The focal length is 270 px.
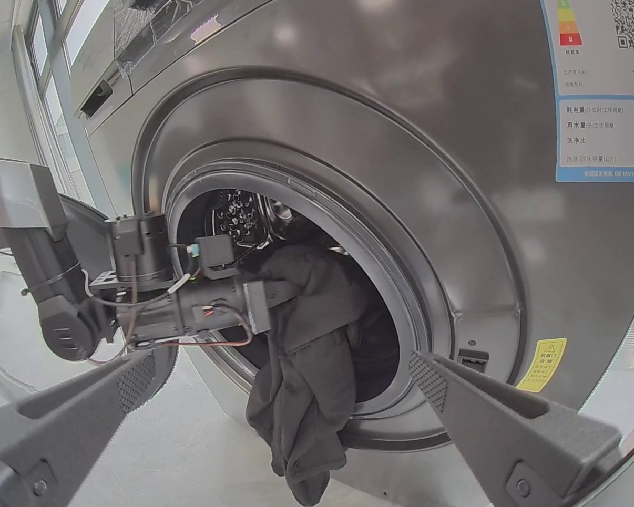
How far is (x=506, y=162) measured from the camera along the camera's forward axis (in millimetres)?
110

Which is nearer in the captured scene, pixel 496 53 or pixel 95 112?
pixel 496 53

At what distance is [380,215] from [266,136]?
3.52 inches

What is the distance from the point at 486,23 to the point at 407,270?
0.140 m

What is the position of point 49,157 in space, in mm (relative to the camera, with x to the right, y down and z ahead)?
(-3045, -1020, 2082)

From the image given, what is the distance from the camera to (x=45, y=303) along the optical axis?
16.9cm

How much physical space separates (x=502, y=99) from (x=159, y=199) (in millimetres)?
324

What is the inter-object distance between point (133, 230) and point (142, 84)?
0.443 ft

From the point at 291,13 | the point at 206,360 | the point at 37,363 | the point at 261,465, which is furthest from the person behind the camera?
the point at 37,363

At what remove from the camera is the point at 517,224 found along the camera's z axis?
122 millimetres

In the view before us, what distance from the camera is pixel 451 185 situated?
129 mm

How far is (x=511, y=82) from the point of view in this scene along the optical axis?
0.090 metres

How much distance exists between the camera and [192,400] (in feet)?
2.292

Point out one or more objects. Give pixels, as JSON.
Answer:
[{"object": "garment", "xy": [313, 380]}]

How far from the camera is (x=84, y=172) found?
177.6 cm

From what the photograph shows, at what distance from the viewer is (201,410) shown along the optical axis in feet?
2.190

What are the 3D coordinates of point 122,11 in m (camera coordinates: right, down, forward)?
(-0.173, -0.220, 0.149)

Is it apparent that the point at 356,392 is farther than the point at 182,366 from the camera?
No
